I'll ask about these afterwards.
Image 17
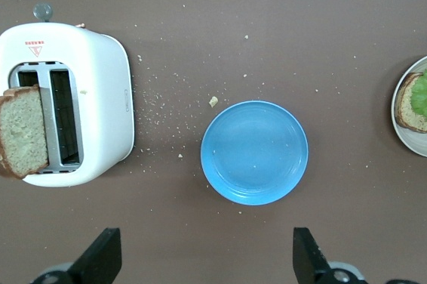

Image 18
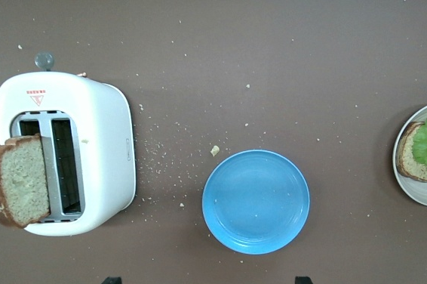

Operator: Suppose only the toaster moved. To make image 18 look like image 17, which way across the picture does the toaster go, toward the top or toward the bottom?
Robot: Toward the top.
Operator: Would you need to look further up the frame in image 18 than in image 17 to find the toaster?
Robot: No.
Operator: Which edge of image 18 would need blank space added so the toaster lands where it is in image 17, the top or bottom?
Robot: Bottom.
